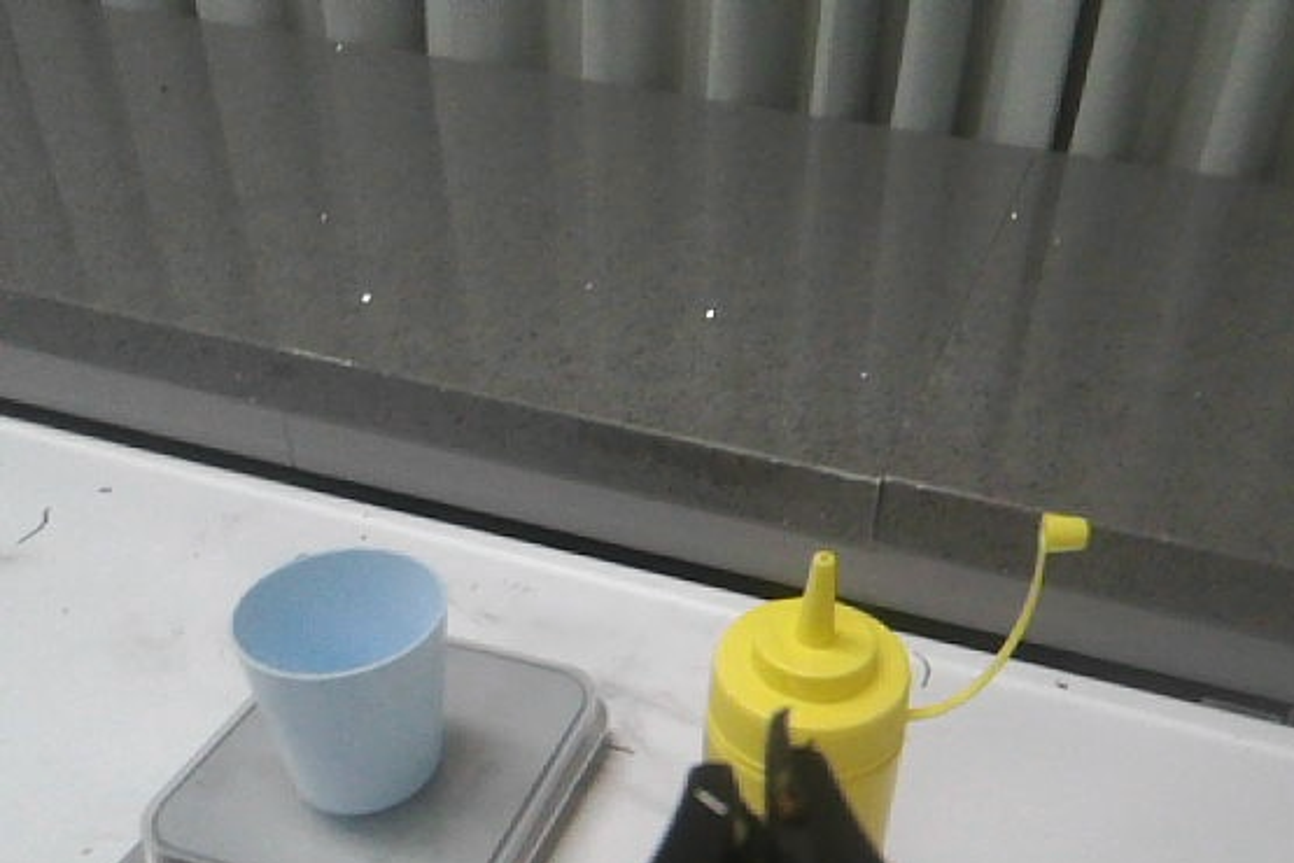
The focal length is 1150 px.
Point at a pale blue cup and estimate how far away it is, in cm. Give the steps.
Location: (339, 630)
Edge pixels: (339, 551), (339, 812)
Size in the image = 812 - 551 = 261 px
Physical size: about 9.9 cm
Distance = focal length * physical size / size in the image = 1150 * 9.9 / 261 = 43.6 cm
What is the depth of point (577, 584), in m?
0.642
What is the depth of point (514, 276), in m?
0.752
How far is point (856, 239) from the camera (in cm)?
84.5
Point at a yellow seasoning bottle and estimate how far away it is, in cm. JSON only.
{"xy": [810, 654], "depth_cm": 34.8}
